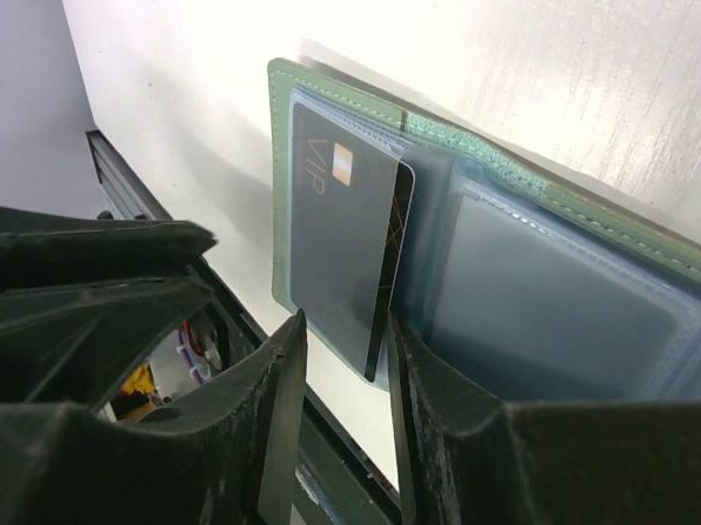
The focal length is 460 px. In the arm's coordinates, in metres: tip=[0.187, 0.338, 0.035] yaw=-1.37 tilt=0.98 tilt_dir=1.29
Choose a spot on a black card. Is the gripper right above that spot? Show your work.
Black card: pixel (351, 187)
Spot straight below the gripper: (364, 320)
Error right in the image ≈ -0.003 m
Error up in the image ≈ 0.045 m
Image right, in the arm's axes = (cos(yaw), sin(yaw)) = (cos(-1.37), sin(-1.37)) = (0.199, -0.980)
Image up, in the arm's axes = (-sin(yaw), cos(yaw)) = (0.980, 0.199)
Move = error right × image right + error up × image up = -0.003 × (0.199, -0.980) + 0.045 × (0.980, 0.199) = (0.044, 0.012) m
New position = tip + move = (0.187, 0.338) + (0.044, 0.012) = (0.231, 0.350) m
Length of the move = √(0.044² + 0.012²) = 0.046 m
Lined up (within 0.02 m)? 0.046 ≥ 0.02, so no
